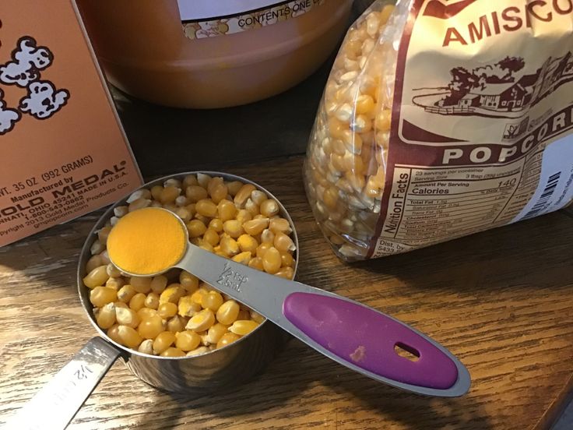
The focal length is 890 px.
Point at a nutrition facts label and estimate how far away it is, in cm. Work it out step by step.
Location: (453, 202)
Edge pixels: (384, 222), (537, 177)
Size in pixels = sqrt((537 - 384)**2 + (222 - 177)**2) = 159 px
Real size ~ 5.6 cm
Depth = focal length * real size / size in pixels = 890 * 5.6 / 159 = 31.3 cm
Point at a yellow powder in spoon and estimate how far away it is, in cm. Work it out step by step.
Location: (147, 241)
Edge pixels: (107, 252), (186, 231)
Size in pixels = sqrt((186 - 107)**2 + (252 - 231)**2) = 82 px
Real size ~ 2.9 cm
Depth = focal length * real size / size in pixels = 890 * 2.9 / 82 = 31.5 cm
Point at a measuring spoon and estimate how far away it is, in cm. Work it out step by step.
Location: (310, 316)
Edge pixels: (117, 226), (469, 385)
Size in pixels = sqrt((469 - 117)**2 + (385 - 226)**2) = 386 px
Real size ~ 12.4 cm
Depth = focal length * real size / size in pixels = 890 * 12.4 / 386 = 28.6 cm
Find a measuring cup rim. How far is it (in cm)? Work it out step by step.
Location: (123, 202)
Edge pixels: (79, 299), (275, 198)
Size in pixels = sqrt((275 - 79)**2 + (299 - 198)**2) = 220 px
Real size ~ 8.0 cm
Depth = focal length * real size / size in pixels = 890 * 8.0 / 220 = 32.4 cm
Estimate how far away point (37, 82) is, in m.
0.300
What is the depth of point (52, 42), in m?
0.294
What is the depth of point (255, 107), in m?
0.391
